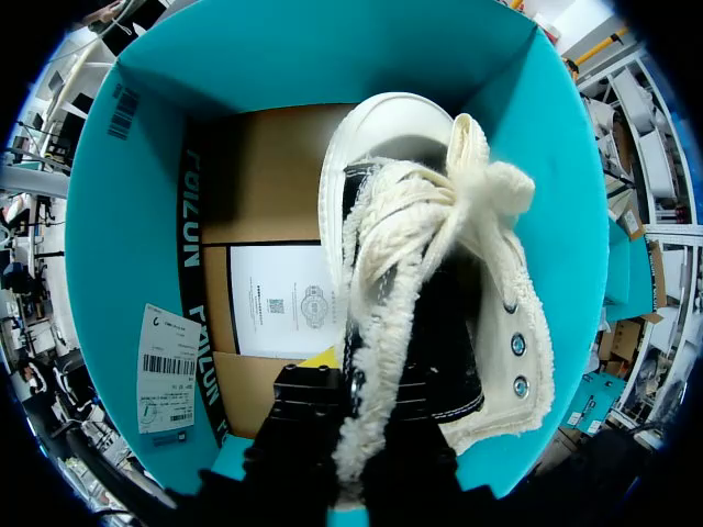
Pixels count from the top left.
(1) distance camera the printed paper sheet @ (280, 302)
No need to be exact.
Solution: 21 centimetres
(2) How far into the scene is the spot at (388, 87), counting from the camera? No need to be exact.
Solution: 16 centimetres
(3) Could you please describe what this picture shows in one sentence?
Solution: A black gripper reaches into a teal box holding a black and cream lace-up shoe, with cluttered shelves and equipment in the background.
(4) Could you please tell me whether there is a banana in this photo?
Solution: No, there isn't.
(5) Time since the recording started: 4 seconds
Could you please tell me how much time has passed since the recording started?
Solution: 4 seconds have passed since the recording started.
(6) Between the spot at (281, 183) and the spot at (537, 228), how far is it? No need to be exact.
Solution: 20 centimetres
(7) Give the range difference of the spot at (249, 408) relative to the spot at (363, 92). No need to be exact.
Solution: 4 centimetres
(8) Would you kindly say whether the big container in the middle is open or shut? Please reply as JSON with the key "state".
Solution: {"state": "open"}
